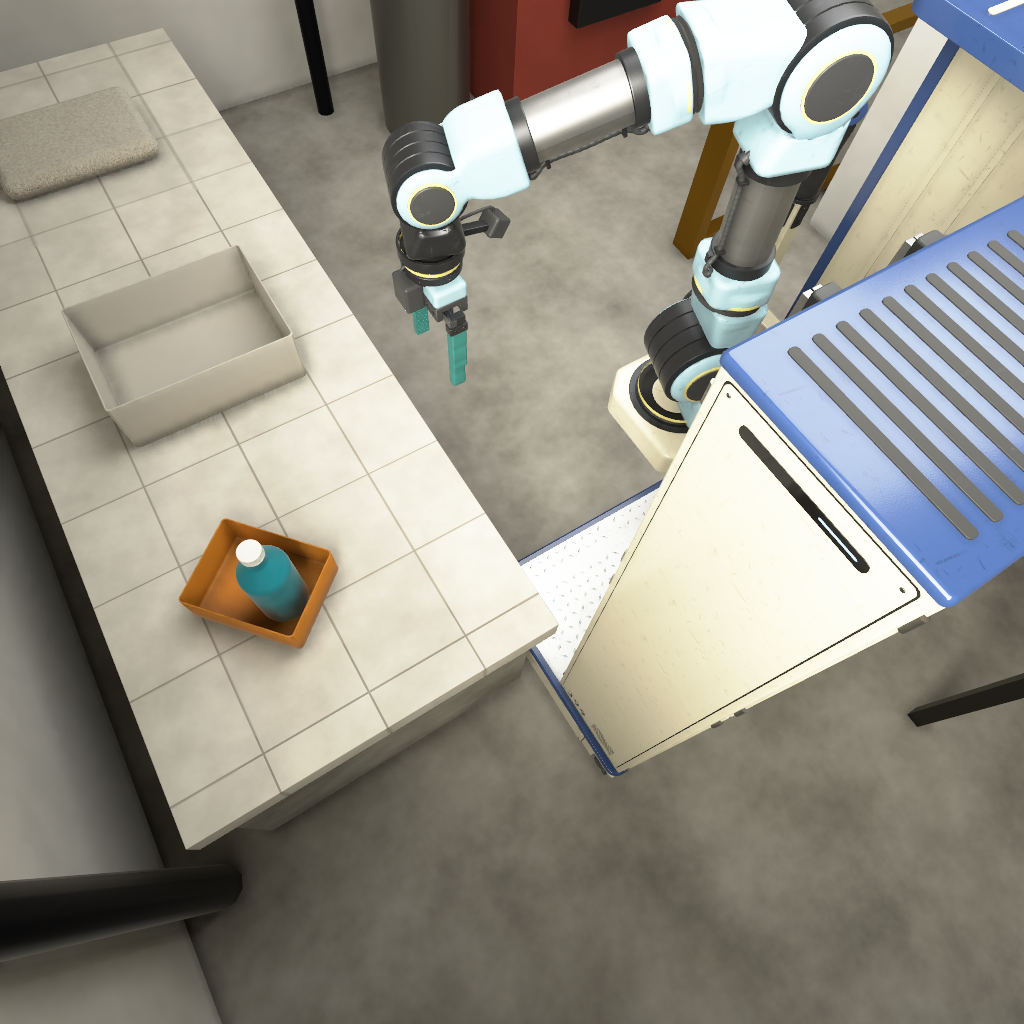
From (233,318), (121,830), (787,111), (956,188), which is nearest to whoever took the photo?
(787,111)

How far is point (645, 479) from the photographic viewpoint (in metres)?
2.196

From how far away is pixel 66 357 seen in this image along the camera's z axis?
1.668 m

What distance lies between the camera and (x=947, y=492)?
0.521 m

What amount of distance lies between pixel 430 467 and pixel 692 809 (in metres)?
1.104

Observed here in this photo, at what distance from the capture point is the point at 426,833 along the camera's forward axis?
5.638 ft

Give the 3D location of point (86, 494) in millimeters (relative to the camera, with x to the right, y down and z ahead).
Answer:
(-936, -38, 1512)

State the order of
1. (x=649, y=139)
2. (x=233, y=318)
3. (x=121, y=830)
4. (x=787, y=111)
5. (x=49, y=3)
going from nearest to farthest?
(x=787, y=111) → (x=121, y=830) → (x=233, y=318) → (x=49, y=3) → (x=649, y=139)

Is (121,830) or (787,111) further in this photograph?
(121,830)

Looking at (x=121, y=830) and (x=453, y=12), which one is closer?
(x=121, y=830)

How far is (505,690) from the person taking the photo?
1883 mm

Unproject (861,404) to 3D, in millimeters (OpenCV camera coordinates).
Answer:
(282, -87, 554)

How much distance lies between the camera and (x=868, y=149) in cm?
239.3

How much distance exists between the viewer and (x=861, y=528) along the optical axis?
531 millimetres

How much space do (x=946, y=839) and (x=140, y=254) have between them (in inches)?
102.41

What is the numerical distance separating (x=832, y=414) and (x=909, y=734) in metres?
1.717

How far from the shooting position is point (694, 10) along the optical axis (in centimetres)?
55.6

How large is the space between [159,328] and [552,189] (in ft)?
5.579

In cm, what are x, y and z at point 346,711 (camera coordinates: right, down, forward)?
(-32.2, 38.8, 133.6)

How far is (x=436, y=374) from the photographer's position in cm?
233.7

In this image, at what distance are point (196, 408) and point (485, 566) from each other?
0.753 meters

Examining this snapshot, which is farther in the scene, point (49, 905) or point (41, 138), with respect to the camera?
point (41, 138)

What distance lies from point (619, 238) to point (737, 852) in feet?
7.009
